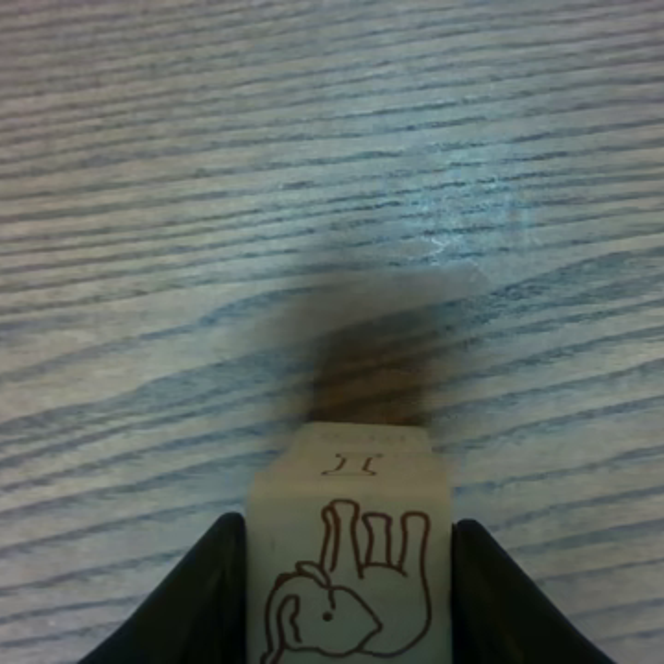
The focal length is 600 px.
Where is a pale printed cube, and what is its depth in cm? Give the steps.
Position in the image: (349, 498)
Edges: (248, 543), (449, 543)
Span in pixels = 449 − 248 = 201 px
Physical span ≈ 2.8 cm
Depth = focal length × physical span ÷ span in pixels = 600 × 2.8 ÷ 201 = 8.4 cm
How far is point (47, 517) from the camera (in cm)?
15.1
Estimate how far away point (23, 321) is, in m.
0.149
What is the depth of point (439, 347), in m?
0.146
